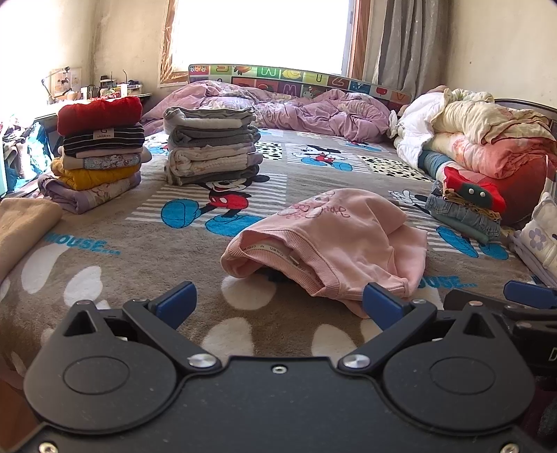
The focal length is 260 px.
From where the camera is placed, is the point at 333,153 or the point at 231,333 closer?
the point at 231,333

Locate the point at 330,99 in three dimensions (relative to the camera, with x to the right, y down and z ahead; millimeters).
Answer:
(365, -900, 1665)

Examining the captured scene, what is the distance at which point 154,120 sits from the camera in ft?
5.053

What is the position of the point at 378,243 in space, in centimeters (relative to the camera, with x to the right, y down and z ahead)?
(15.2, 2.6, 37.4)

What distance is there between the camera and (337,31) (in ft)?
5.207

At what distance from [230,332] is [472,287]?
0.407 m

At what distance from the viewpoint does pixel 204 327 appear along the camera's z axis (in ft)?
0.883

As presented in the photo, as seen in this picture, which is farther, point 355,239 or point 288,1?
point 288,1

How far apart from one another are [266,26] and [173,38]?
0.729 meters

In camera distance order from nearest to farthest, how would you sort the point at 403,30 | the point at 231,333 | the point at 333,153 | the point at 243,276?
1. the point at 231,333
2. the point at 243,276
3. the point at 333,153
4. the point at 403,30

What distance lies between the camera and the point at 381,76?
5.372 feet

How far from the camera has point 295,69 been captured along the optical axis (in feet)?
5.380

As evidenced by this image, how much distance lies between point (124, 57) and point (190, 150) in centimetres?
187.5

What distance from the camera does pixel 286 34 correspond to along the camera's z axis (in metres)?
1.569

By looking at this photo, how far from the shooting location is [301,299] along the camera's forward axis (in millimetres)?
325

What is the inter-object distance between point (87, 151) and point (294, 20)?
184.6cm

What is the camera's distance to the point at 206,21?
4.882 ft
